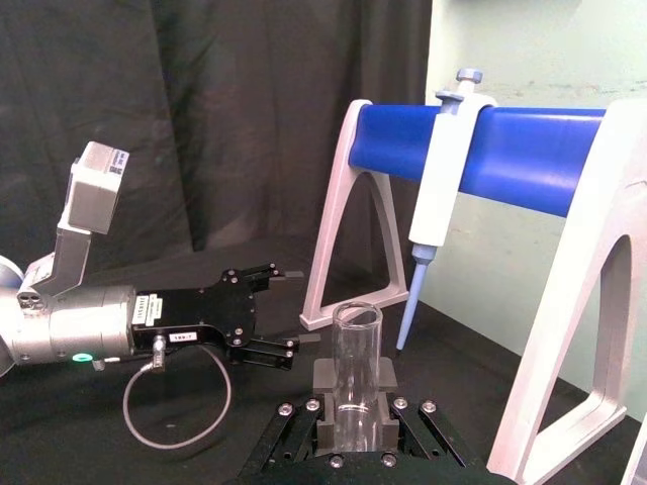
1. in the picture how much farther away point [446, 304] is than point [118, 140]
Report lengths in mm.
~299mm
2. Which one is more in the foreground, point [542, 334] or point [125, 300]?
point [542, 334]
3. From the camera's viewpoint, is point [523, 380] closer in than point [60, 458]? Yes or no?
yes
